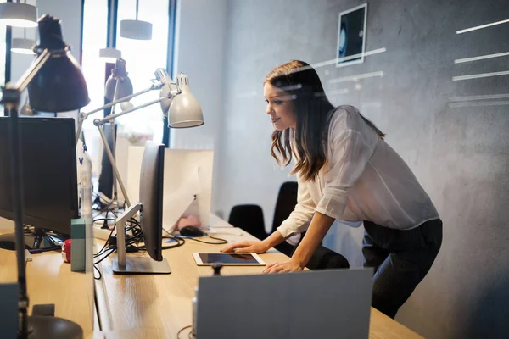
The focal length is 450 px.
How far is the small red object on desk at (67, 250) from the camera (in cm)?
152.6
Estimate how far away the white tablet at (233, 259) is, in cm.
165.2
